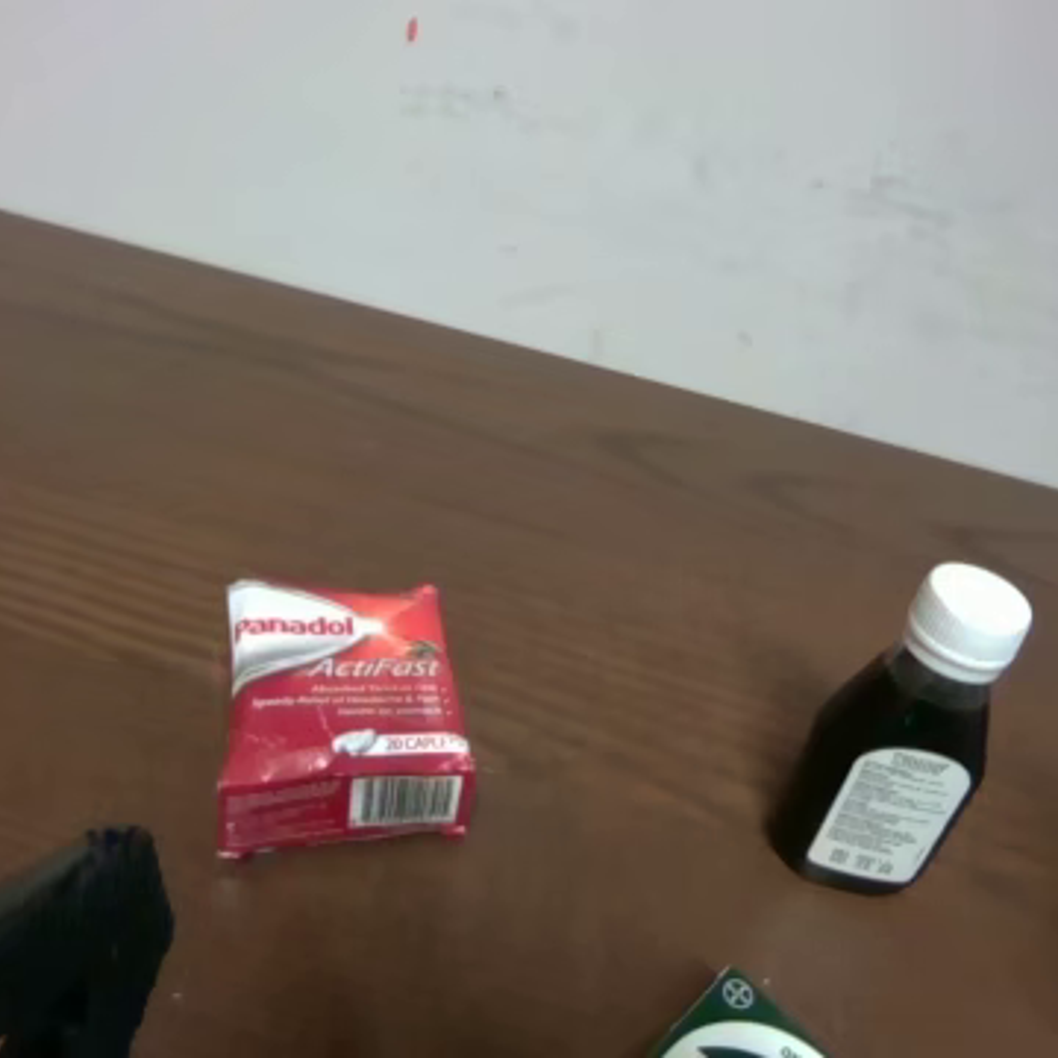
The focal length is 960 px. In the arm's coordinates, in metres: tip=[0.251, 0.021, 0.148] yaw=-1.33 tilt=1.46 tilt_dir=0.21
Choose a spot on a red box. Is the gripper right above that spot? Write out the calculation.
Red box: at (348, 765)
Going straight down, the gripper lands: below the picture
Error right in the picture ≈ -0.038 m
Error up in the picture ≈ 0.127 m
Picture right, in the arm's axes = (cos(yaw), sin(yaw)) = (cos(-1.33), sin(-1.33)) = (0.238, -0.971)
Picture up, in the arm's axes = (-sin(yaw), cos(yaw)) = (0.971, 0.238)
Move = error right × picture right + error up × picture up = -0.038 × (0.238, -0.971) + 0.127 × (0.971, 0.238) = (0.114, 0.067) m
Goal = tip + move = (0.251, 0.021) + (0.114, 0.067) = (0.365, 0.088) m
Length of the move = √(0.114² + 0.067²) = 0.132 m
Lined up (within 0.02 m)? 0.132 ≥ 0.02, so no
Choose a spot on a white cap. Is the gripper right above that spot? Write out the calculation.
White cap: at (971, 615)
Going straight down, the gripper lands: below the picture
Error right in the picture ≈ 0.116 m
Error up in the picture ≈ 0.141 m
Picture right, in the arm's axes = (cos(yaw), sin(yaw)) = (cos(-1.33), sin(-1.33)) = (0.238, -0.971)
Picture up, in the arm's axes = (-sin(yaw), cos(yaw)) = (0.971, 0.238)
Move = error right × picture right + error up × picture up = 0.116 × (0.238, -0.971) + 0.141 × (0.971, 0.238) = (0.165, -0.079) m
Goal = tip + move = (0.251, 0.021) + (0.165, -0.079) = (0.416, -0.058) m
Length of the move = √(0.165² + (-0.079)²) = 0.183 m
Lined up (within 0.02 m)? 0.183 ≥ 0.02, so no
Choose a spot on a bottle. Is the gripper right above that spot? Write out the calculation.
Bottle: at (891, 768)
Going straight down, the gripper lands: below the picture
Error right in the picture ≈ 0.114 m
Error up in the picture ≈ 0.135 m
Picture right, in the arm's axes = (cos(yaw), sin(yaw)) = (cos(-1.33), sin(-1.33)) = (0.238, -0.971)
Picture up, in the arm's axes = (-sin(yaw), cos(yaw)) = (0.971, 0.238)
Move = error right × picture right + error up × picture up = 0.114 × (0.238, -0.971) + 0.135 × (0.971, 0.238) = (0.158, -0.079) m
Goal = tip + move = (0.251, 0.021) + (0.158, -0.079) = (0.409, -0.058) m
Length of the move = √(0.158² + (-0.079)²) = 0.177 m
Lined up (within 0.02 m)? 0.177 ≥ 0.02, so no
